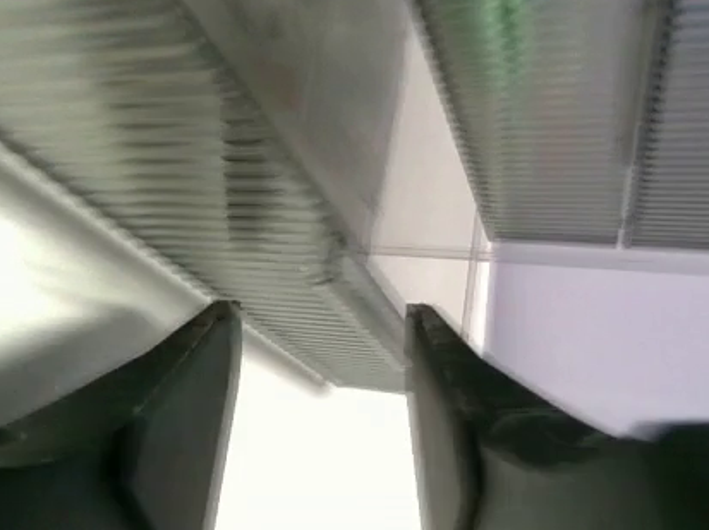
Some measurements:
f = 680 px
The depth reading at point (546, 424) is 8 centimeters.
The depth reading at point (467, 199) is 26 centimeters.
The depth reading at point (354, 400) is 30 centimeters.
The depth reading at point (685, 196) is 21 centimeters.
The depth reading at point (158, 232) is 14 centimeters.
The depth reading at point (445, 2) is 14 centimeters.
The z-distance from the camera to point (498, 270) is 75 centimeters.
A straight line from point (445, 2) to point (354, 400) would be 20 centimeters long.
